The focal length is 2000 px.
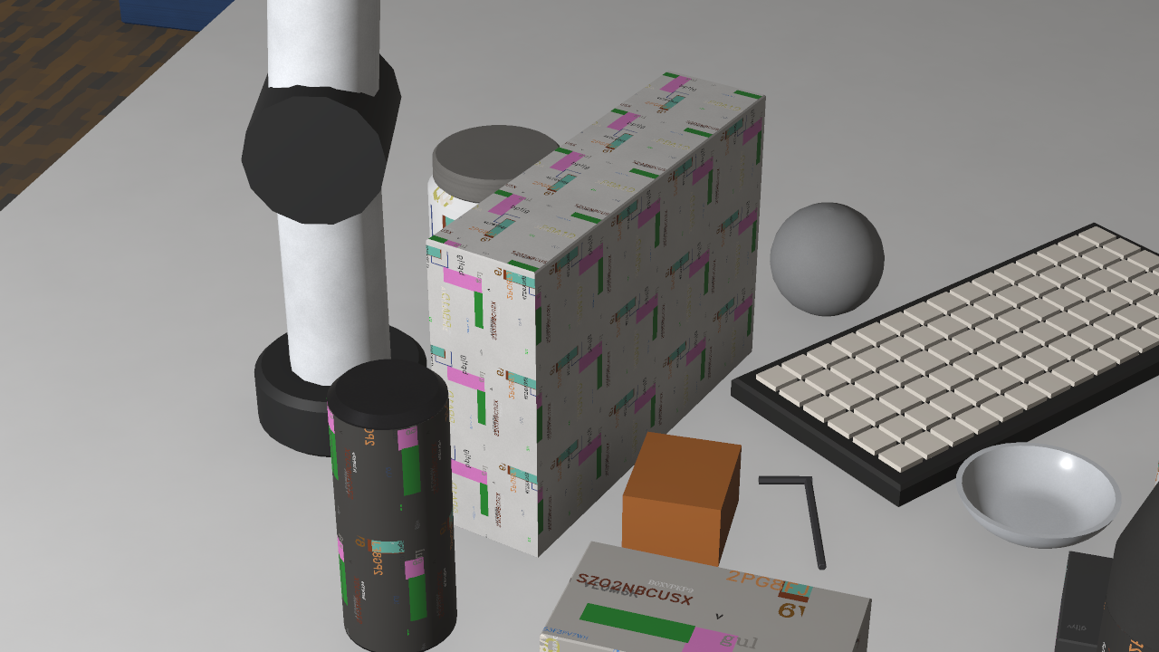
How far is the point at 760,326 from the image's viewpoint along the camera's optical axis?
1.174 meters

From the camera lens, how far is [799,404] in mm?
1075

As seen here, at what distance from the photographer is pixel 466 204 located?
1.082 metres

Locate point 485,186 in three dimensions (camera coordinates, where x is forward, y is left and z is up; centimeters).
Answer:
(107.1, 5.0, 7.5)

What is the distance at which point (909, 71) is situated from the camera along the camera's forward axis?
4.869 ft

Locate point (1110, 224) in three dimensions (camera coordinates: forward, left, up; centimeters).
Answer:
(128.2, -34.0, 6.5)

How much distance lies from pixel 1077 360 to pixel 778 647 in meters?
0.376

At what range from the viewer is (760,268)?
123.2 cm

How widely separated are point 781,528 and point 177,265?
0.440 meters

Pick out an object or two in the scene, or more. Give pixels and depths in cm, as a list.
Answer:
- can (394, 504): 87.3 cm
- ball (827, 259): 114.1 cm

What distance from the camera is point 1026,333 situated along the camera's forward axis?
113.7 cm

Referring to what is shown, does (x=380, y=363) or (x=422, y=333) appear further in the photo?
(x=422, y=333)

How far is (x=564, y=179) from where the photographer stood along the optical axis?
0.980m

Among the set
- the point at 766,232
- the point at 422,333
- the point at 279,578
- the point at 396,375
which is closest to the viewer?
the point at 396,375

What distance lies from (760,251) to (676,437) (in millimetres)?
266

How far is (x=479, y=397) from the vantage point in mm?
956

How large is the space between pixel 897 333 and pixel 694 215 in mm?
174

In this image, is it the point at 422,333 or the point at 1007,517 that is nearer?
the point at 1007,517
